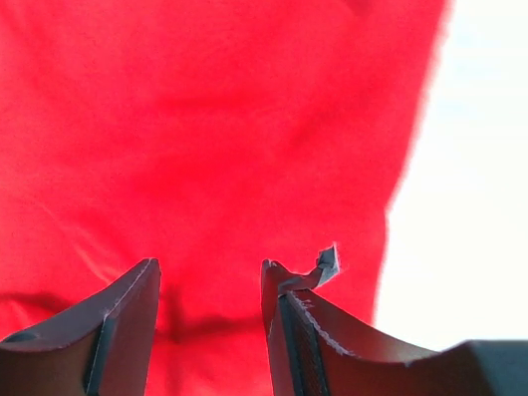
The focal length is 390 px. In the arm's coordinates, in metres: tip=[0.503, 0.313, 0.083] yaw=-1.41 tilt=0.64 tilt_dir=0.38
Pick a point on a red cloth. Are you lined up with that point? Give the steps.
Red cloth: pixel (212, 129)
Going straight down, the gripper lands at: (226, 233)
Offset right in the picture ≈ -0.008 m
Offset up in the picture ≈ 0.052 m
Picture right, in the arm's axes = (cos(yaw), sin(yaw)) = (cos(-1.41), sin(-1.41)) = (0.160, -0.987)
Picture up, in the arm's axes = (-sin(yaw), cos(yaw)) = (0.987, 0.160)
Move = offset right · picture right + offset up · picture up = -0.008 · (0.160, -0.987) + 0.052 · (0.987, 0.160) = (0.050, 0.016) m
New position = tip + move = (0.503, 0.313) + (0.050, 0.016) = (0.553, 0.329) m
Distance to move = √(0.050² + 0.016²) = 0.052 m
Lined up (within 0.02 m)? 0.052 ≥ 0.02, so no
